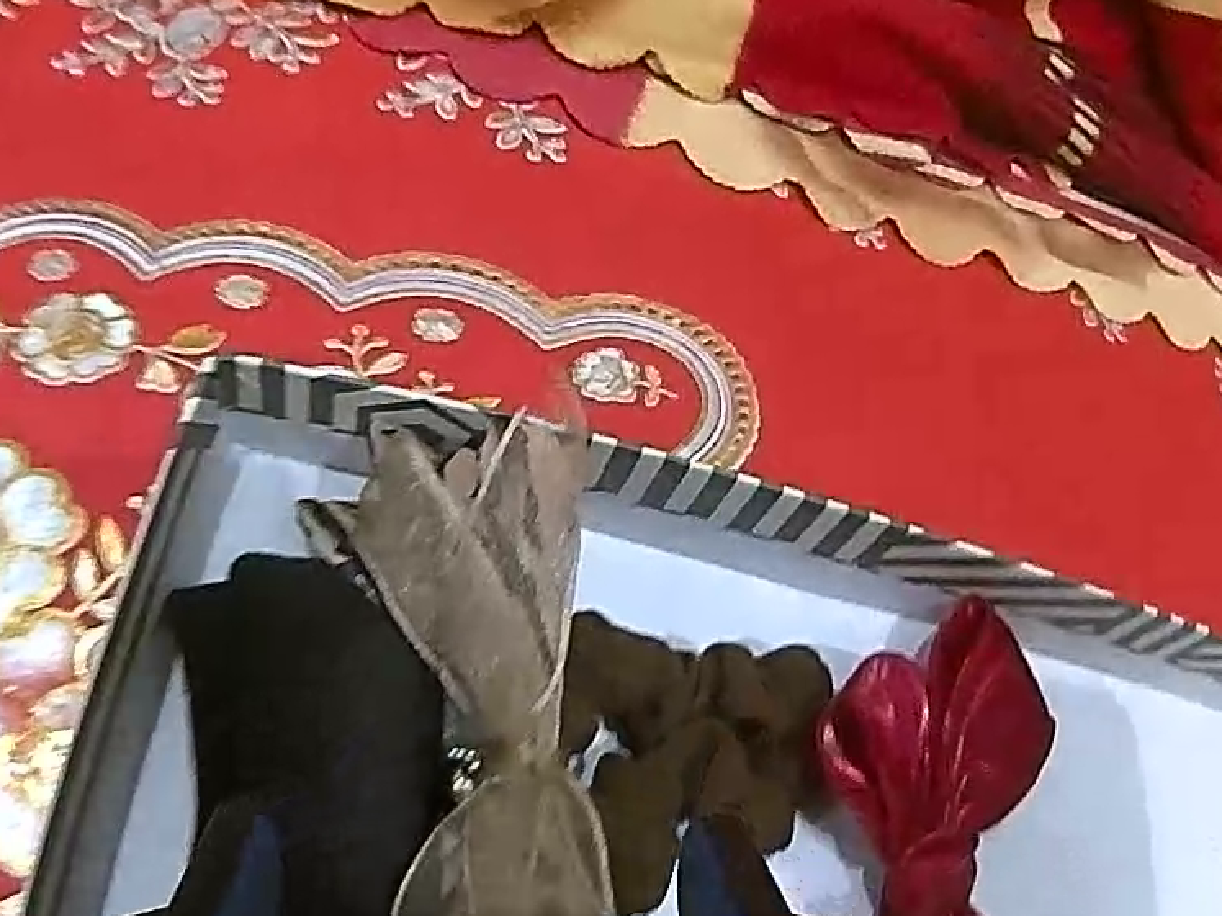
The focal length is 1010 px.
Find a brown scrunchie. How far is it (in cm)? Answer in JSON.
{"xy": [717, 735], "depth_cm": 19.2}
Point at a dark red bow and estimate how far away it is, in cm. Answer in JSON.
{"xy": [936, 741], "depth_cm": 20.0}
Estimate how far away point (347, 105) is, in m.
0.272
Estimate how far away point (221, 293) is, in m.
0.241
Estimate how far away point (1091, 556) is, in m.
0.257
